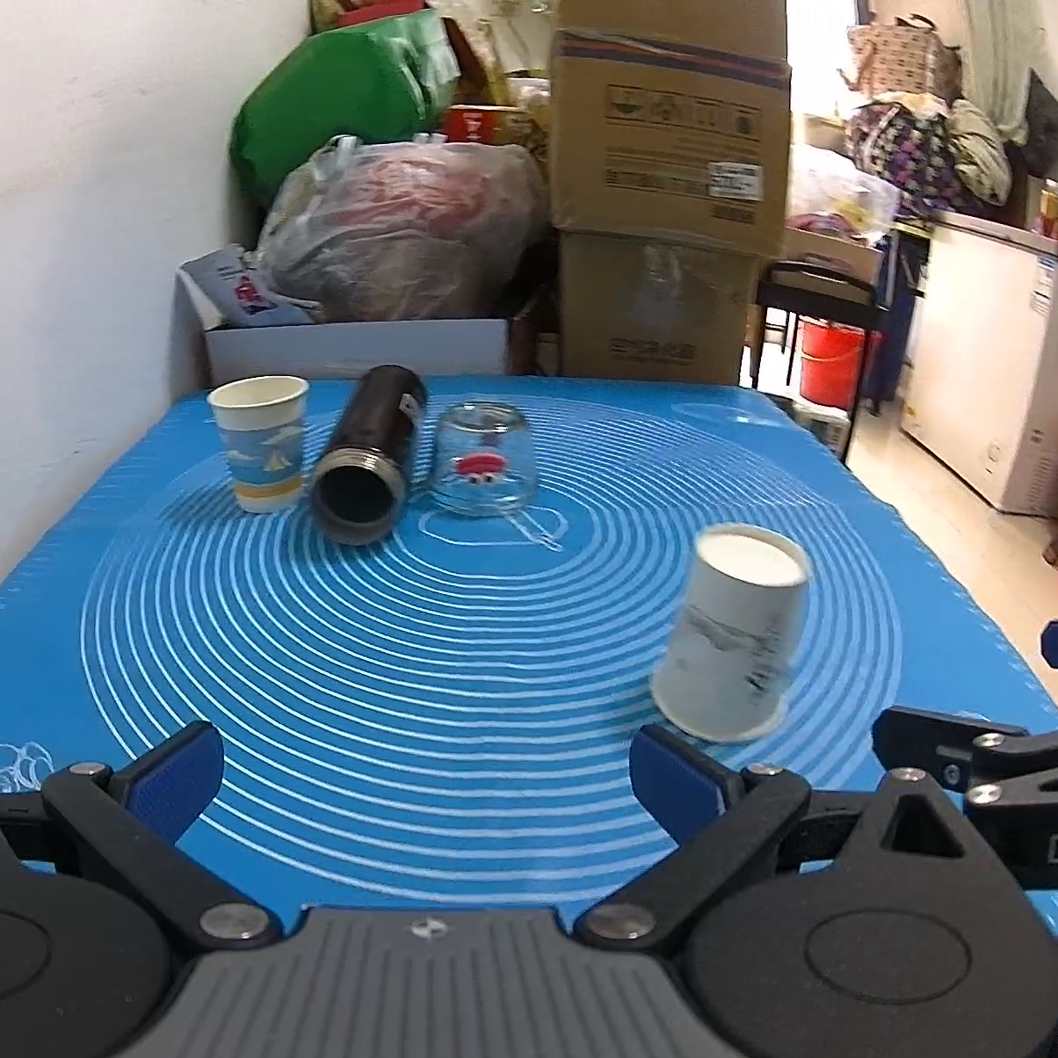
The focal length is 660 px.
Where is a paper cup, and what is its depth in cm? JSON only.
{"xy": [259, 414], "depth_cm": 42.4}
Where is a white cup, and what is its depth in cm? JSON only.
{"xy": [723, 672], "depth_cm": 26.0}
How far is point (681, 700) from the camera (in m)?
0.280
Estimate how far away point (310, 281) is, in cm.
75.1
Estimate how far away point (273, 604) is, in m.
0.376
